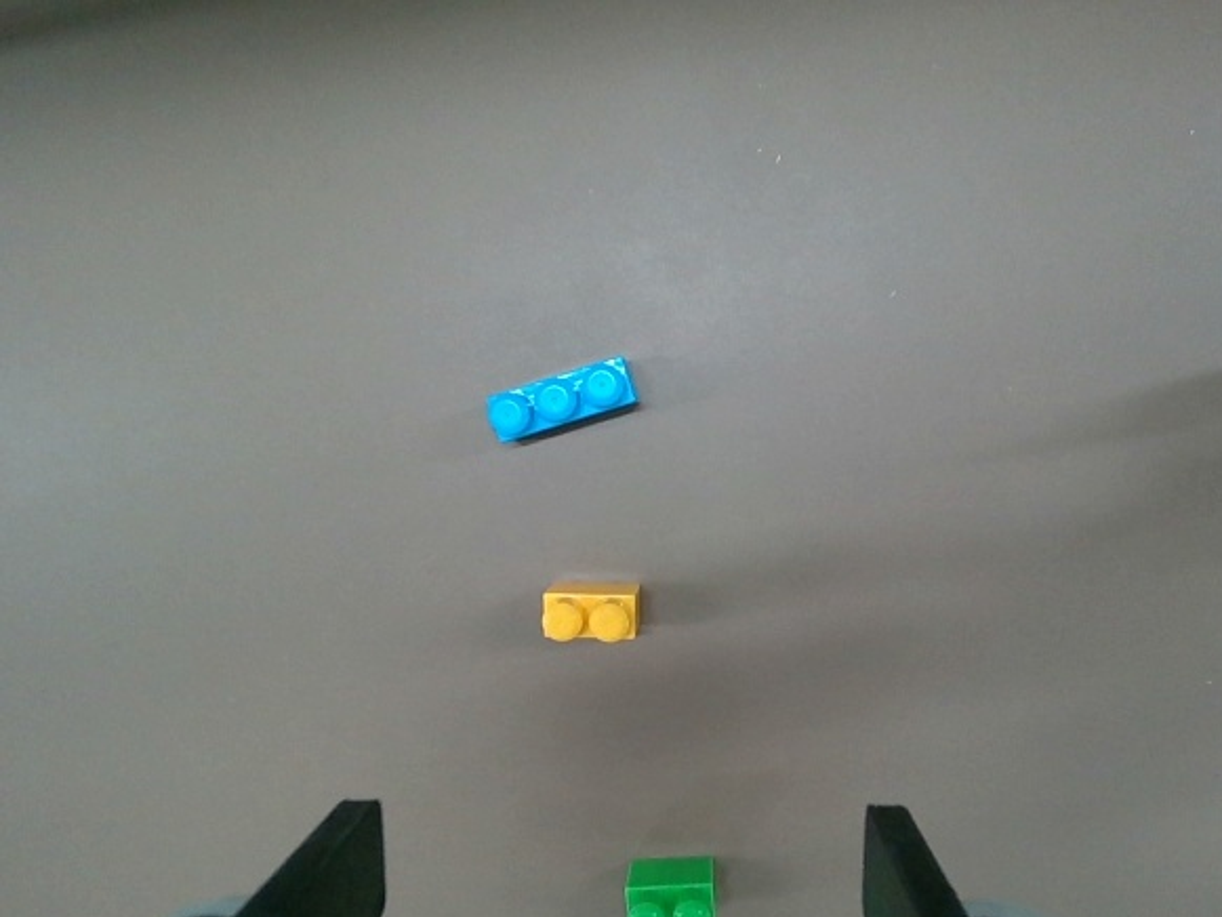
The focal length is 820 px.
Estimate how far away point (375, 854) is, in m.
0.156
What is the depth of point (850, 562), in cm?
58.1
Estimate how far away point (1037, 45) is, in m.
0.531
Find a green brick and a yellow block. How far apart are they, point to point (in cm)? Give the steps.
Green brick: pixel (674, 897), depth ≈ 57.5 cm
Yellow block: pixel (592, 615), depth ≈ 54.5 cm
Difference across the image ≈ 21.1 cm
Depth difference = 57.5 - 54.5 = 3.0 cm
Straight-line distance = sqrt(difference across the image^2 + depth difference^2) = sqrt(21.1^2 + 3.0^2) = 21.3 cm
